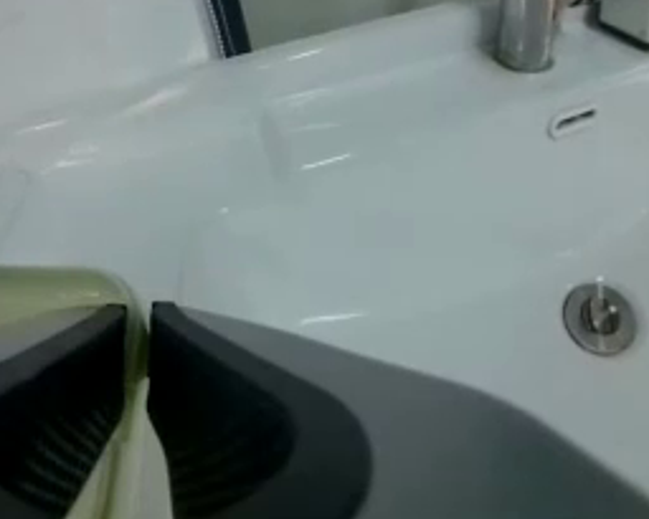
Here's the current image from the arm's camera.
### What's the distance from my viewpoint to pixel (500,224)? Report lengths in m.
0.266 m

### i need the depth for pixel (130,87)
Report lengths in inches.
11.2 in

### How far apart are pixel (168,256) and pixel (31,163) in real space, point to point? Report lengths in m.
0.194 m

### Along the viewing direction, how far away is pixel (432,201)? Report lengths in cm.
27.0 cm

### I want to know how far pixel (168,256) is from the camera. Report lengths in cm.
23.5 cm

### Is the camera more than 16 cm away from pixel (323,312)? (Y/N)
Y

